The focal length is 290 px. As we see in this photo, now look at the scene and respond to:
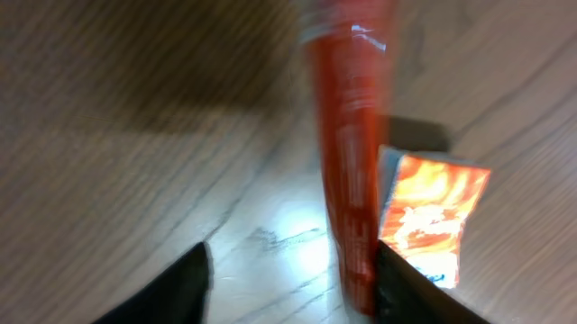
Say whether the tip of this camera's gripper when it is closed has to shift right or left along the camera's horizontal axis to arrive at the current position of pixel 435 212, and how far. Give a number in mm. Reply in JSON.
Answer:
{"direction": "right", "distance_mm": 77}

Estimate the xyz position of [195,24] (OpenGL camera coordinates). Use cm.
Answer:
(-4.1, 6.2, -13.1)

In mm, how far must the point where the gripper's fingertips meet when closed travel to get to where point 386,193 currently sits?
75

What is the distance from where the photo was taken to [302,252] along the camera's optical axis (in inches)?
6.76

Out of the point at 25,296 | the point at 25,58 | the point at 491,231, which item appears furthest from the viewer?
the point at 491,231

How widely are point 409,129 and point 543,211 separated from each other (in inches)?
4.94

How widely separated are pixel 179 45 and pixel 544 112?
0.216 metres

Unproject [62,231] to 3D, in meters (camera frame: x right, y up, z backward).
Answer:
(-0.110, -0.035, -0.143)

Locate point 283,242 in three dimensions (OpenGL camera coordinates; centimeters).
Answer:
(-0.1, -4.7, -16.8)

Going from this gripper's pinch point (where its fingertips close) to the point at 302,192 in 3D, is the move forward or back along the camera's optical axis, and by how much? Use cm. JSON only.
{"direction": "forward", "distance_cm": 6.7}

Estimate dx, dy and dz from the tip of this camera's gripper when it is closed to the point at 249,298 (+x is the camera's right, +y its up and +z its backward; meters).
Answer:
(-0.021, -0.047, -0.078)

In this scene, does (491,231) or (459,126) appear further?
(491,231)

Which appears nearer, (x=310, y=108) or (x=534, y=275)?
(x=310, y=108)

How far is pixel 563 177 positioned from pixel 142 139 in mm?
263

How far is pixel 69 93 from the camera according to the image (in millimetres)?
128

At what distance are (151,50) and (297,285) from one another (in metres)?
0.150

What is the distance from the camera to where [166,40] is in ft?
0.429

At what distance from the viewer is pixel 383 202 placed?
0.485ft

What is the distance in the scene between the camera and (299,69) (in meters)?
0.145

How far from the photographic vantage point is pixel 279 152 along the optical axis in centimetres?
15.4

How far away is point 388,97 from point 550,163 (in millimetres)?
129

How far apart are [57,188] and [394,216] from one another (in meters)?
0.163

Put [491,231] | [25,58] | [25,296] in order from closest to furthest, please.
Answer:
[25,58] → [25,296] → [491,231]

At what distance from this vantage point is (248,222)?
16.1 cm

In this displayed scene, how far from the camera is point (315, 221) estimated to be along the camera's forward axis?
0.552 ft

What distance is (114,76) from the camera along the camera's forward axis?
13.0 cm

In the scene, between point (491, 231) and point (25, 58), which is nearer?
point (25, 58)
